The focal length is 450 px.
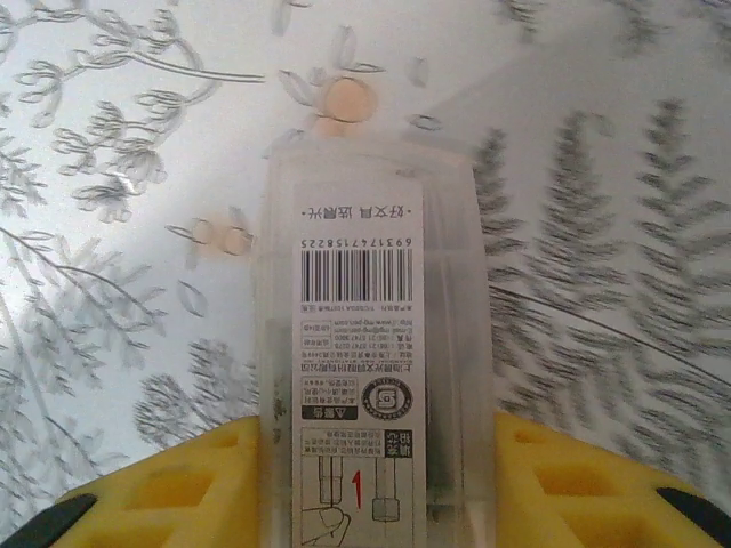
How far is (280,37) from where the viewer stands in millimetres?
110

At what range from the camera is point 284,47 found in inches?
4.32

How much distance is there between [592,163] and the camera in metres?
0.097

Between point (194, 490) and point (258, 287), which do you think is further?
point (258, 287)

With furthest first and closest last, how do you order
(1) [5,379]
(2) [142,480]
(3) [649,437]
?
(1) [5,379]
(3) [649,437]
(2) [142,480]

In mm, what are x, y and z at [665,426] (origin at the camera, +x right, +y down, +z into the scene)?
(62, 32, 92)

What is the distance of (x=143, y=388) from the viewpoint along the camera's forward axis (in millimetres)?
110

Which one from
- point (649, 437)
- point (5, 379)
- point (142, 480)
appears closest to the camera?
point (142, 480)

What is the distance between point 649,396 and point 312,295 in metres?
0.074

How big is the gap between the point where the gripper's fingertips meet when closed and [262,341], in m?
0.035

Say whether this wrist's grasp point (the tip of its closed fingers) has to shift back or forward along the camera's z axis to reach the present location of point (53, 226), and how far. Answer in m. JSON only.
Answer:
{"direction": "forward", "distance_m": 0.023}

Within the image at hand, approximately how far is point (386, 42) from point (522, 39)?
0.031m

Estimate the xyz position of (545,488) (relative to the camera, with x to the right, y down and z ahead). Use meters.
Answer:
(0.027, 0.033, 0.068)

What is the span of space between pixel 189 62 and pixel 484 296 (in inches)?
3.70

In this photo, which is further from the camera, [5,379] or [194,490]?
[5,379]

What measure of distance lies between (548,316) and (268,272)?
2.53 inches

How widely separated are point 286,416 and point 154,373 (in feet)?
0.154

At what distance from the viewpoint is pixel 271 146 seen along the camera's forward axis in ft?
0.356

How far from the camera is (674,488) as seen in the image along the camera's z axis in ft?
0.206

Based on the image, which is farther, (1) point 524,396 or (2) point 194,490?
(1) point 524,396

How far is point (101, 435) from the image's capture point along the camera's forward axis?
11.1 centimetres

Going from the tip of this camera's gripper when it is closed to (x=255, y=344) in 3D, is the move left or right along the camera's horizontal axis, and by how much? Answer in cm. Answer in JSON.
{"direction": "left", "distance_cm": 2.8}

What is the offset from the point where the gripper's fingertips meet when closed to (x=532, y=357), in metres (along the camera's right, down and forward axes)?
(0.034, -0.017, 0.003)

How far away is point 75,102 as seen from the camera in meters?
0.117

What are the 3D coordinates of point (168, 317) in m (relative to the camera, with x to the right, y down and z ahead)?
(-0.050, 0.011, 0.110)

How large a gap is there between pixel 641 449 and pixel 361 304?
2.65 inches

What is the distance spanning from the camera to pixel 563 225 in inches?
3.84
